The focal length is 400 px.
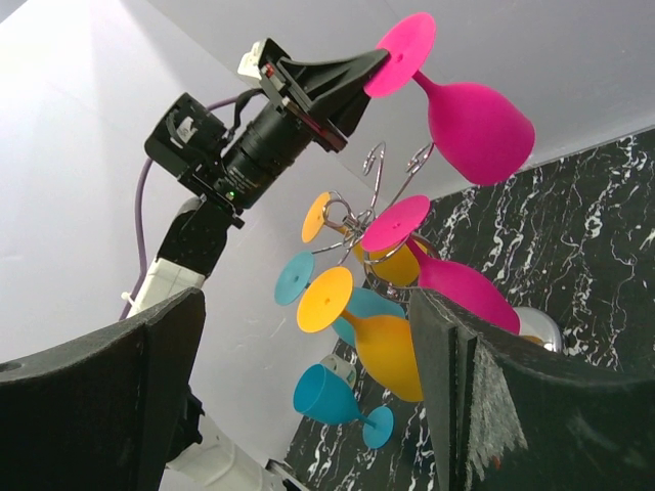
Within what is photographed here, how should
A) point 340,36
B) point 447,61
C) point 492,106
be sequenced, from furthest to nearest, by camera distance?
point 340,36
point 447,61
point 492,106

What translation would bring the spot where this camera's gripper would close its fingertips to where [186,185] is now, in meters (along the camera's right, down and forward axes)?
(-0.130, -0.079, 0.243)

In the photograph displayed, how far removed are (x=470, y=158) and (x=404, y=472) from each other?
48.9 cm

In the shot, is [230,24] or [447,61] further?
[230,24]

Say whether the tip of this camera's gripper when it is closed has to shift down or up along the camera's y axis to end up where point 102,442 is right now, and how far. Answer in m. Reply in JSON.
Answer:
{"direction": "down", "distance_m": 0.022}

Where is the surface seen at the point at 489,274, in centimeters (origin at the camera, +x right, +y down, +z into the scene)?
(28.9, 4.5, 71.8)

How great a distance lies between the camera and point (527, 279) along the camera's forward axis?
25.38 inches

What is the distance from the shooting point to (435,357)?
0.115 m

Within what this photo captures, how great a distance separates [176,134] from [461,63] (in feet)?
1.851

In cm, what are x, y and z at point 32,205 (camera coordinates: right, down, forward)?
(-55.5, -8.3, 74.7)

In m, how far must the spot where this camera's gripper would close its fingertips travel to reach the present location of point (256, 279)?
0.816

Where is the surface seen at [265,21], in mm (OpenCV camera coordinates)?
(-131, -475, 834)

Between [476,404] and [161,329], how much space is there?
0.081 m

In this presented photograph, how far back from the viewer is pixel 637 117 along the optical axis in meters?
0.646

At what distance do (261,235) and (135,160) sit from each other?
0.317 meters

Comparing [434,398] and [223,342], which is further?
[223,342]

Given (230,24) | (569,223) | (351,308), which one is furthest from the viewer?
(230,24)

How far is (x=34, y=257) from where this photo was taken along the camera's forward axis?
0.738 m

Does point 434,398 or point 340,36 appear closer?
point 434,398

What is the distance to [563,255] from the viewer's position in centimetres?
61.7

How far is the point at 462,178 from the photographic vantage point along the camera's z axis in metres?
0.947

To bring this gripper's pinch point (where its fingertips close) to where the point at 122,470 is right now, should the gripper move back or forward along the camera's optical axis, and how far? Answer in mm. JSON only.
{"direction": "back", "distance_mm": 62}

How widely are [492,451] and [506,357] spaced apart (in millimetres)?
18

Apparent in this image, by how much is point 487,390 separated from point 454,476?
0.113 ft

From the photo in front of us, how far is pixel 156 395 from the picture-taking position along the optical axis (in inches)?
4.12

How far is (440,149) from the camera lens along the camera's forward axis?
0.399 meters

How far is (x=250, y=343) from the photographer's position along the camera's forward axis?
3.021ft
